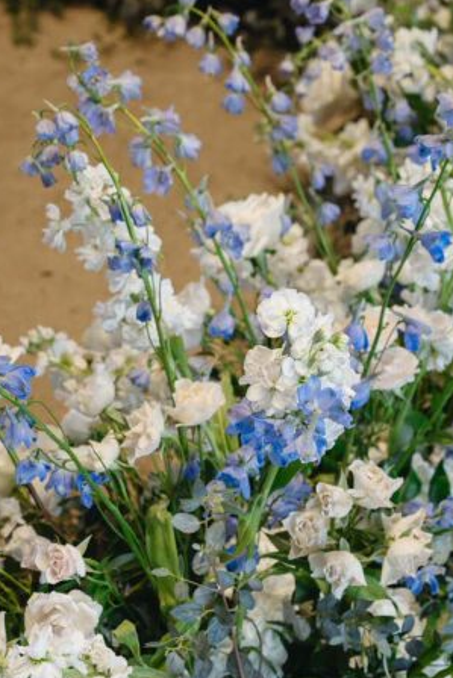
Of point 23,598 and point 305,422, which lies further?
point 23,598

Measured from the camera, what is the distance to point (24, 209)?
340cm

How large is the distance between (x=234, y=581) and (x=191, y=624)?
0.07 m

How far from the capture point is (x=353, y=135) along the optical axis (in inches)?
111

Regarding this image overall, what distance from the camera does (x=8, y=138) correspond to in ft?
11.9

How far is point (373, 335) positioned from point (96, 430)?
343 mm

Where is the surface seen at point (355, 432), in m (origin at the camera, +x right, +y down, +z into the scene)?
(0.15, 0.11, 2.19)

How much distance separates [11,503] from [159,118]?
500 millimetres

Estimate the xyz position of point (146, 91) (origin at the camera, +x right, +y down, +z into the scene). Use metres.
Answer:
(-0.16, -0.50, 3.75)

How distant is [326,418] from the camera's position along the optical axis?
5.87ft

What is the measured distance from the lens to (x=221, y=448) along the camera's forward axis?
219 cm

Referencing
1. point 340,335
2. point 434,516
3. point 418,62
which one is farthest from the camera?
point 418,62

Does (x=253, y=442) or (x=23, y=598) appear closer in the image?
(x=253, y=442)

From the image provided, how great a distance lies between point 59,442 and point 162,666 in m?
0.29

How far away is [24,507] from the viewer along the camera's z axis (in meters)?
2.25

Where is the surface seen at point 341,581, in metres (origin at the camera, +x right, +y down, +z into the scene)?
(0.12, 0.25, 1.98)

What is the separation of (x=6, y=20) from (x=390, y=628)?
227 centimetres

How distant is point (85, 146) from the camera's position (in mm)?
3339

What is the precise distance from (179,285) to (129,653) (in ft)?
3.90

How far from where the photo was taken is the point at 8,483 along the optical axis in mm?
2230

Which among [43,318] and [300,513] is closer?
[300,513]

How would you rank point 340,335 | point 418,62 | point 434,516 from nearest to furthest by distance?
point 340,335 → point 434,516 → point 418,62

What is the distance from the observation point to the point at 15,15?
4001 mm
